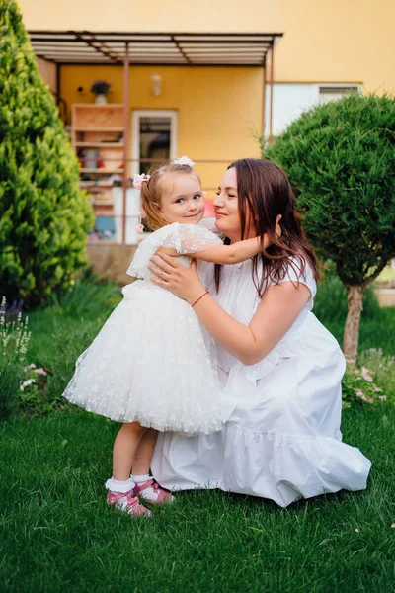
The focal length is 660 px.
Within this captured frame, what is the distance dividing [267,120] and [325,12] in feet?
6.27

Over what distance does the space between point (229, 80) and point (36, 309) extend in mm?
6827

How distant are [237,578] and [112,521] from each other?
58 centimetres

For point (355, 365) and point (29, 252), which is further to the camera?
point (29, 252)

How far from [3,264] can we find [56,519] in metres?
3.46

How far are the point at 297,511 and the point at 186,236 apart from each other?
1.20 meters

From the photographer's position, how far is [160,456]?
2.86 meters

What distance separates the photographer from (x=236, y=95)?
451 inches

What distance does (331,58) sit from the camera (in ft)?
35.7

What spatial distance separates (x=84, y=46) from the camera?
10.4 m

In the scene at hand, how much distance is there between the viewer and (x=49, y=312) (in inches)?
239

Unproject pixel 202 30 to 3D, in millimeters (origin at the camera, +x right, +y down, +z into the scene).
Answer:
(90, -4399, 10953)

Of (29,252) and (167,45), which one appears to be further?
(167,45)

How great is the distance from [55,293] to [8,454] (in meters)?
3.37

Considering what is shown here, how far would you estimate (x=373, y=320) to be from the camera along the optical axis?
22.0ft

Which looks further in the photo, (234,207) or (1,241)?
(1,241)

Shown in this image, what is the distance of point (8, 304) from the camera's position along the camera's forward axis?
5961mm

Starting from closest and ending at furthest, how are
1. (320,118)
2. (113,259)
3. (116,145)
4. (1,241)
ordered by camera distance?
(320,118), (1,241), (113,259), (116,145)

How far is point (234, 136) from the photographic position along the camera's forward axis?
38.0ft

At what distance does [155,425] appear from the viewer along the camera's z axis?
2.56 meters

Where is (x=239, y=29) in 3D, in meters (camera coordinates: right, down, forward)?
(0.69, -4.39, 10.88)

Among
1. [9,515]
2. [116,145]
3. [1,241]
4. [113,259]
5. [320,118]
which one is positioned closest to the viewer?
[9,515]

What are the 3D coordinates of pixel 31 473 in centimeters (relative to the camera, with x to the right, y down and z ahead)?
(-72, 77, 288)
